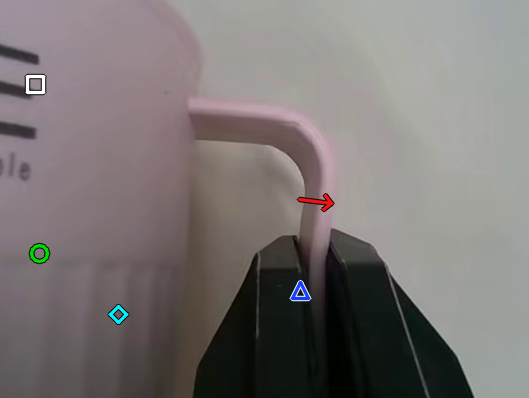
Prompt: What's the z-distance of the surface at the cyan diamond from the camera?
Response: Close to 7.3cm.

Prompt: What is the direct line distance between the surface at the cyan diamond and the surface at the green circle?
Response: I get 1.4cm.

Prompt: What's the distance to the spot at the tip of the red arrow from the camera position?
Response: About 8.3cm.

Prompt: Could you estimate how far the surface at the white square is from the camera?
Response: Around 6.8cm.

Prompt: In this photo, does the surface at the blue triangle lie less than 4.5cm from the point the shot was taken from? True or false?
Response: False.

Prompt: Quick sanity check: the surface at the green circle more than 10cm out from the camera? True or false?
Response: False.

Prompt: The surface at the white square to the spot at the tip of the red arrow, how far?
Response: Estimated: 4.8cm.

